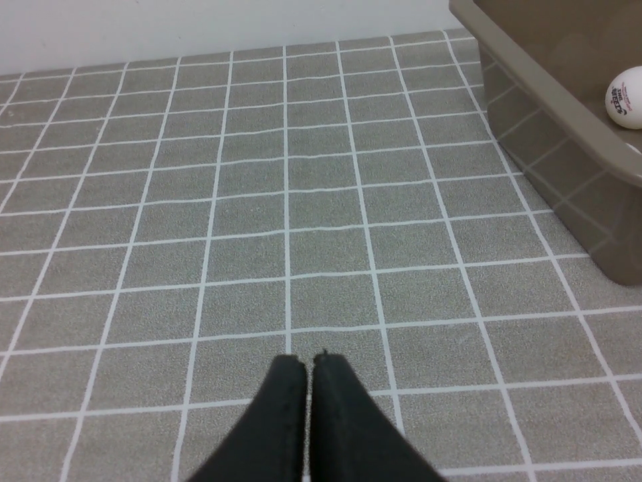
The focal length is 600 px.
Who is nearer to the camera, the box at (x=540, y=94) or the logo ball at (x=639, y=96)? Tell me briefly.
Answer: Should be the box.
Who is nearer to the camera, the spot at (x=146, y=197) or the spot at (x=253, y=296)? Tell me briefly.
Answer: Should be the spot at (x=253, y=296).
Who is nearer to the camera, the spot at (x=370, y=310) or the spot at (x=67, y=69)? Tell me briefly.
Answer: Should be the spot at (x=370, y=310).
